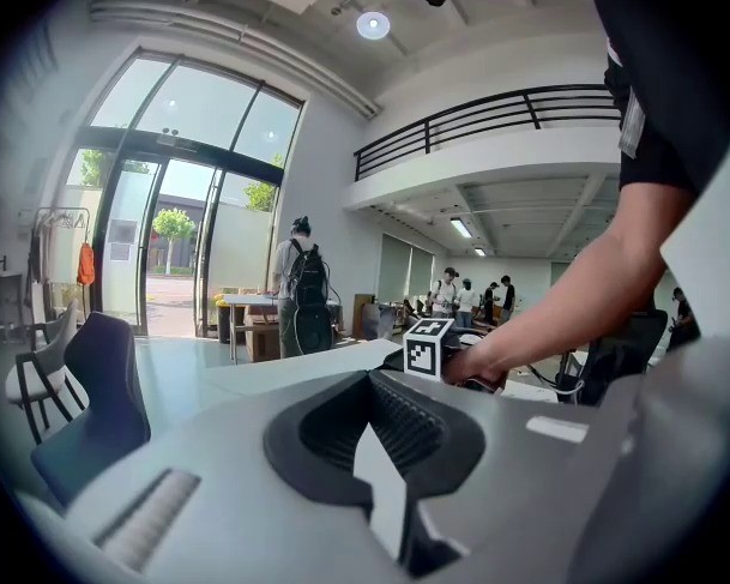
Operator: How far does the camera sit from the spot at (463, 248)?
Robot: 5.40 m
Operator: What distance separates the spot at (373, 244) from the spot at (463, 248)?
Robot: 3.32 m
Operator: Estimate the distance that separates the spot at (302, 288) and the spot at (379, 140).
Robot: 3.27 m
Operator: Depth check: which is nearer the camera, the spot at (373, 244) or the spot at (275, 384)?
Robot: the spot at (275, 384)
